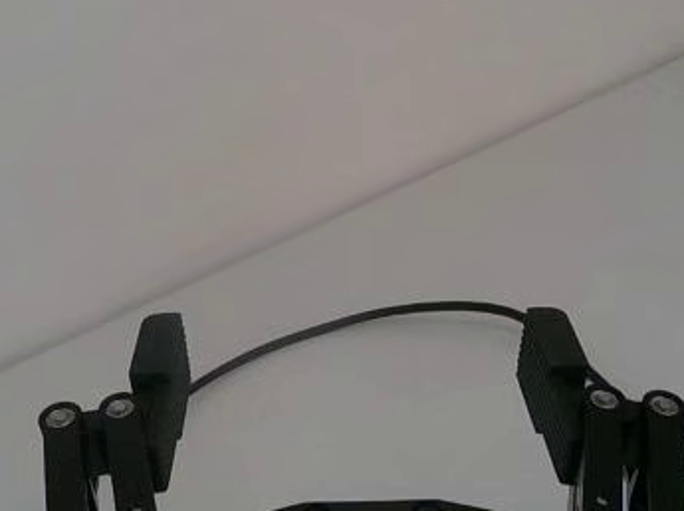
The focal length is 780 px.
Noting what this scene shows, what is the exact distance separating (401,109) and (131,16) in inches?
7.81

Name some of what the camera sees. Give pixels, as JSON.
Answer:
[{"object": "cable", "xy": [369, 313]}]

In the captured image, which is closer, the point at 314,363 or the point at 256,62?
the point at 314,363

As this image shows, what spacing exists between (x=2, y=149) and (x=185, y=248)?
0.123m

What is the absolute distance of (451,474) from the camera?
30.9cm

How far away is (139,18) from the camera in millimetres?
425

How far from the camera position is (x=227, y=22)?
453 millimetres

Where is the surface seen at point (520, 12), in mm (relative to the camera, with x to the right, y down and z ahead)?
(130, -177, 570)

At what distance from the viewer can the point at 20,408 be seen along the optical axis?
42.7 centimetres

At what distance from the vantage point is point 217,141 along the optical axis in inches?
18.64

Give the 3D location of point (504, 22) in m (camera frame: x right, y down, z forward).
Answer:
(0.117, -0.168, 0.566)

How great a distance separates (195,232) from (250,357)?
0.115 metres

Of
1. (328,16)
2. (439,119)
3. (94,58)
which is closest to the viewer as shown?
(94,58)

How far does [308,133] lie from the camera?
50.6 cm

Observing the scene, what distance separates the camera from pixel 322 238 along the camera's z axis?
1.637ft

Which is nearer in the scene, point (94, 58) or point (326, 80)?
point (94, 58)

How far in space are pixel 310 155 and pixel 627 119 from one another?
0.226m

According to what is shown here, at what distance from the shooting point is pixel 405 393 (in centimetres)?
35.8
